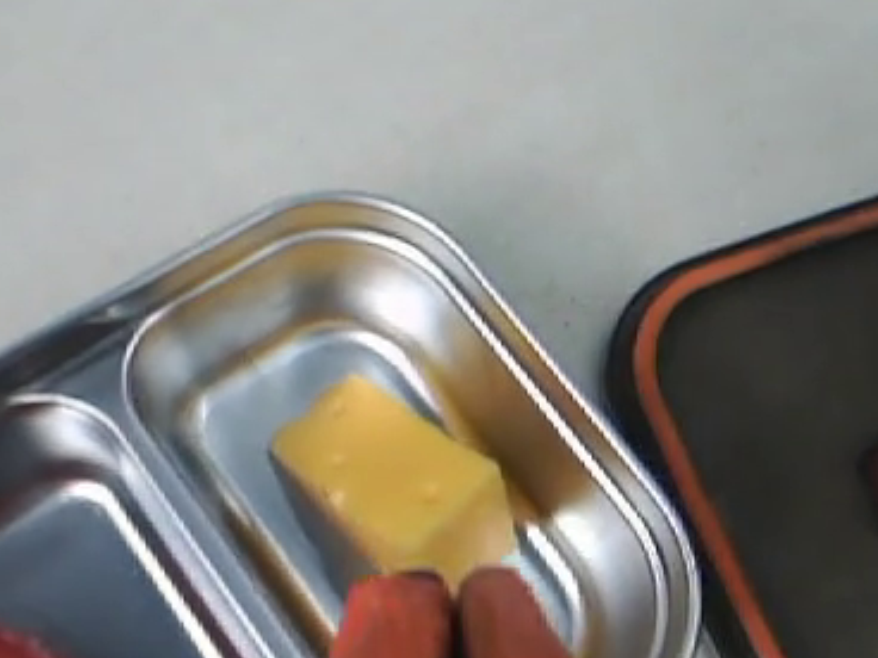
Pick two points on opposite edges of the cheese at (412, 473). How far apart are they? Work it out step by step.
Physical size ~ 3.4 cm
Opposite edges: (347, 535), (449, 439)
Apparent size = sqrt((449 - 347)**2 + (535 - 439)**2) = 140 px
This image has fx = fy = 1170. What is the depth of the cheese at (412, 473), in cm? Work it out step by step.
Distance = focal length * physical size / apparent size = 1170 * 3.4 / 140 = 28.4 cm
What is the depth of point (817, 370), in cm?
33.7
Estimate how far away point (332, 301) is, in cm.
31.5
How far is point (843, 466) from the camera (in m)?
0.328
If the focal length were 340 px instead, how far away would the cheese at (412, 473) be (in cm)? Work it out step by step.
Distance = focal length * physical size / apparent size = 340 * 3.4 / 140 = 8.3 cm
